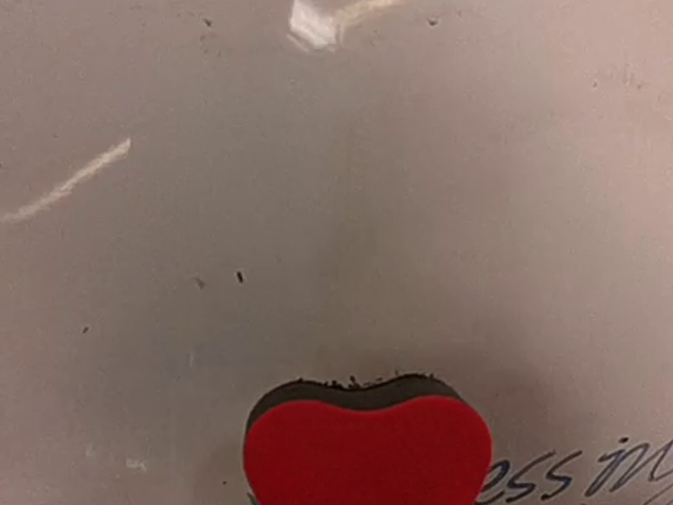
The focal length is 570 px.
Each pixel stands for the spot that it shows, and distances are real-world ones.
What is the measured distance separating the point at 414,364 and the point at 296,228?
0.048m

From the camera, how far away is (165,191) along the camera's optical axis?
111 millimetres

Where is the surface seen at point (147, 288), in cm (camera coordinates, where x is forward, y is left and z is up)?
(12.1, 4.1, -0.8)

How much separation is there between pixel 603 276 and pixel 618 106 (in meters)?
0.045

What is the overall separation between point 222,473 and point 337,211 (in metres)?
0.082

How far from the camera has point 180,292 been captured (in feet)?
0.401

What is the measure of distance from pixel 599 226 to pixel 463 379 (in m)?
0.053

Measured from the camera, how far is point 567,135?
119 mm

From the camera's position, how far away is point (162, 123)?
0.105 m

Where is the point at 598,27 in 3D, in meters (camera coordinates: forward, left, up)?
(0.109, -0.056, 0.049)

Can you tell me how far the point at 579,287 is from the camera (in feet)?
0.456

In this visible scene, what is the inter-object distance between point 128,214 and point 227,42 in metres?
0.040

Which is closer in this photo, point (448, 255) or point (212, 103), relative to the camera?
point (212, 103)

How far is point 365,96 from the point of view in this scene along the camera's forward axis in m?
0.109

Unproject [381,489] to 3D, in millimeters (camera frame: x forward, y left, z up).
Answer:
(79, -6, -35)

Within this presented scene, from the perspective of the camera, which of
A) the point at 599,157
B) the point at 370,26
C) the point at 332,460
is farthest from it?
the point at 599,157

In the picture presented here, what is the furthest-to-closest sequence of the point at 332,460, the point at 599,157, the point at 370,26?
the point at 599,157 → the point at 370,26 → the point at 332,460

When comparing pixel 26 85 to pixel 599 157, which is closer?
pixel 26 85

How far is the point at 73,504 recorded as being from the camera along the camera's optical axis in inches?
5.81

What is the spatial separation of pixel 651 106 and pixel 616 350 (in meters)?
0.072

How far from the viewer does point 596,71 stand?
113 millimetres

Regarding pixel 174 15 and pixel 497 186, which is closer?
pixel 174 15

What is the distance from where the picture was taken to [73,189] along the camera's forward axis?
10.8 cm
